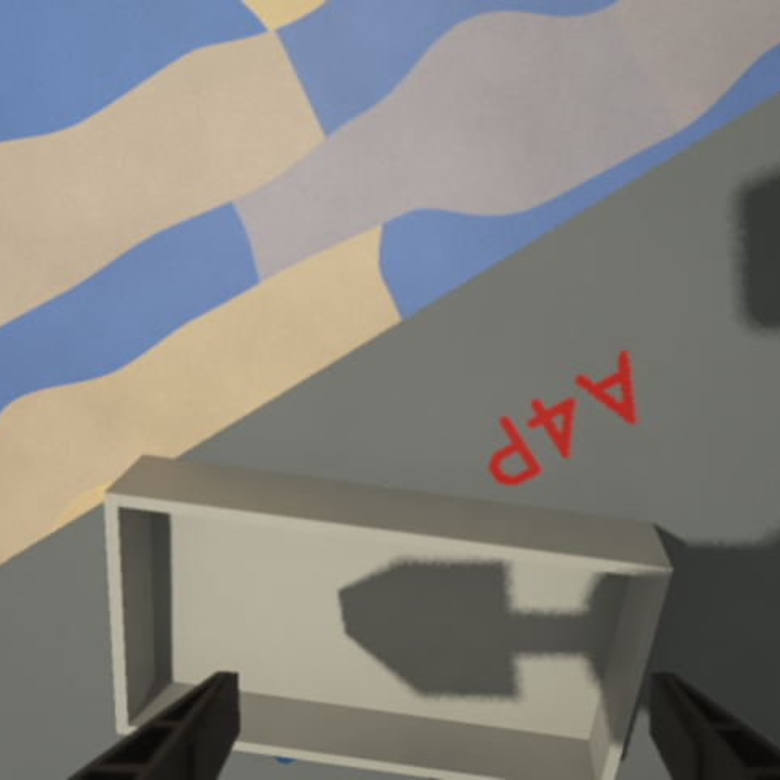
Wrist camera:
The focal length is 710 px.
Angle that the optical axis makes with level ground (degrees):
69 degrees
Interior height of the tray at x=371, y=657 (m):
0.017 m
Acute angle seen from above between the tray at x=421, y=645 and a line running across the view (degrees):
5 degrees
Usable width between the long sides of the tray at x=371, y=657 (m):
0.067 m
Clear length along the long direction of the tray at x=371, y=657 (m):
0.125 m
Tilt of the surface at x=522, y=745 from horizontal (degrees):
90 degrees
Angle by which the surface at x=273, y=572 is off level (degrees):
0 degrees
